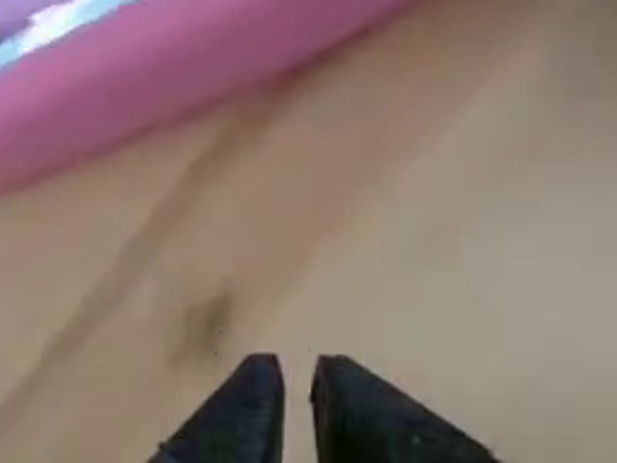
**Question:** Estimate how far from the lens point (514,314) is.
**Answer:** Close to 16.1 cm.

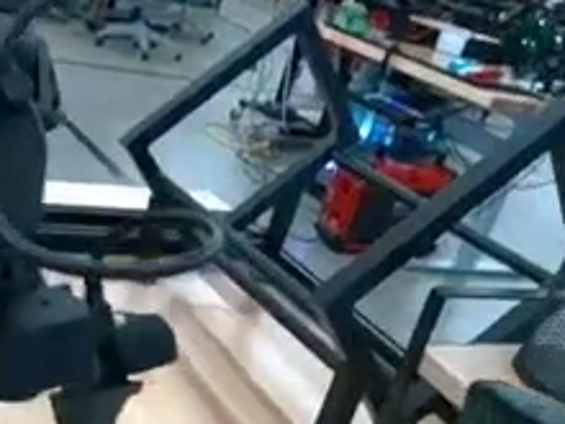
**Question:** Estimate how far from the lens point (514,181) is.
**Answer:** Close to 59.9 cm.

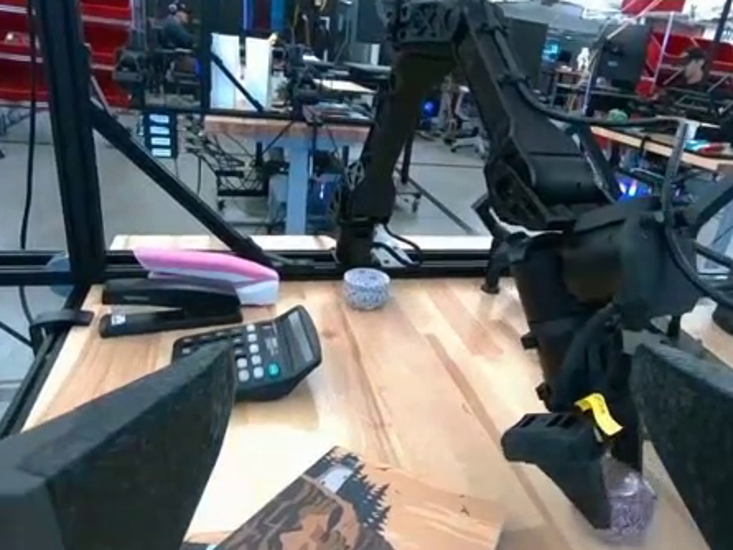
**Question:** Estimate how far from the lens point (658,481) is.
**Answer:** Close to 46.6 cm.

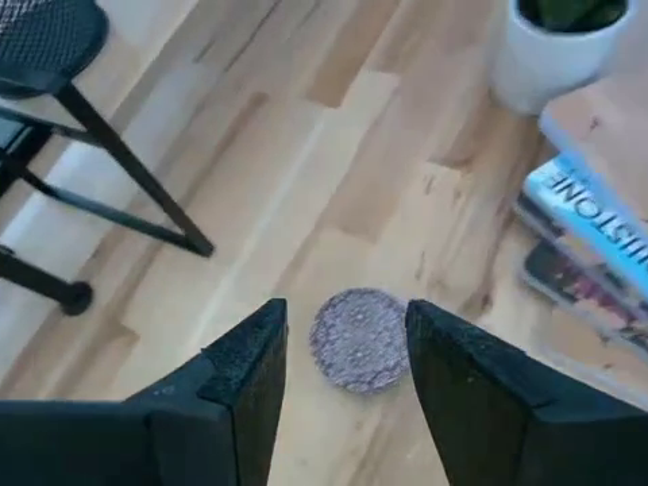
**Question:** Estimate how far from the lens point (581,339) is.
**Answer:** Close to 26.7 cm.

